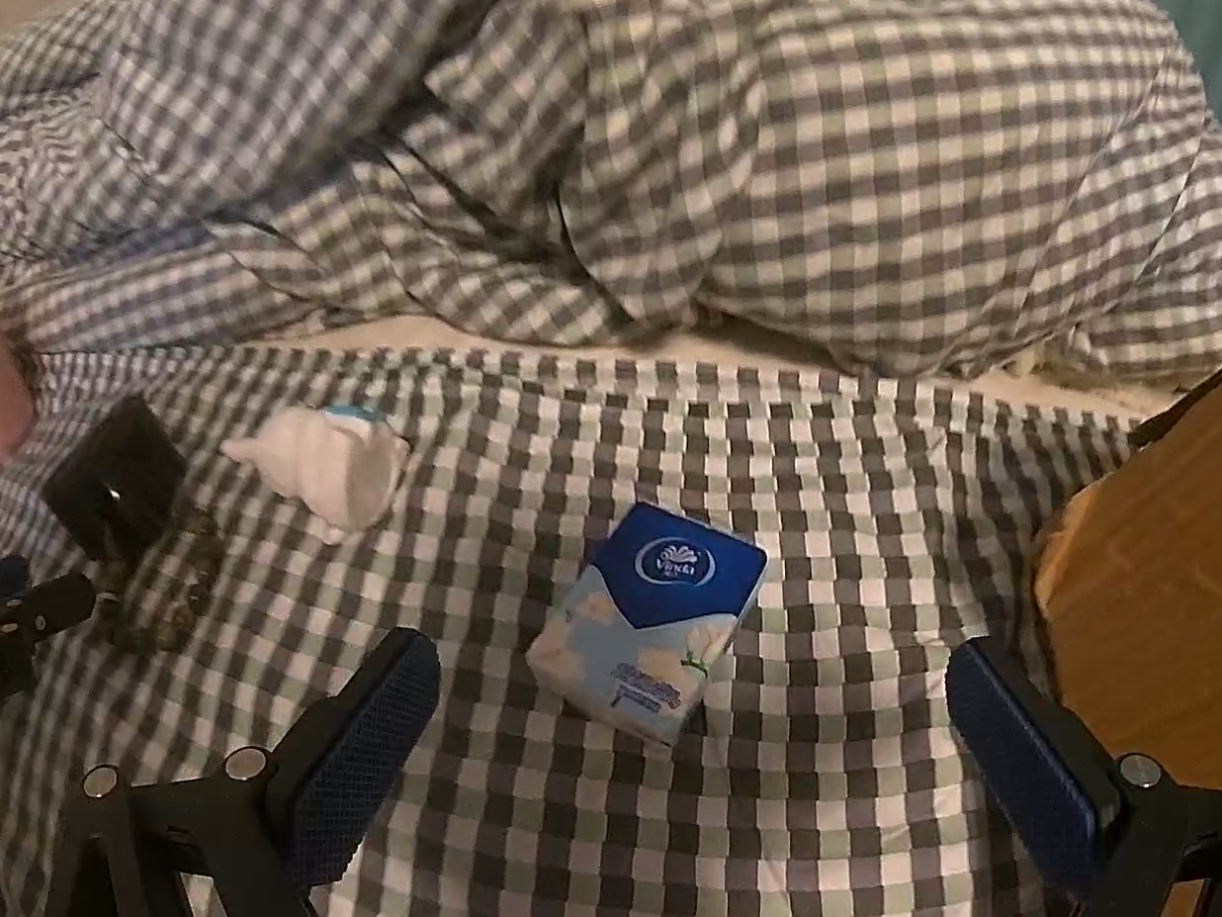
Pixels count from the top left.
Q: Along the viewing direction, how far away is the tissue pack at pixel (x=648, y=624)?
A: Approx. 18.4 centimetres.
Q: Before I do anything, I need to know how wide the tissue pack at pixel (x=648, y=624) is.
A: Approx. 5.2 centimetres.
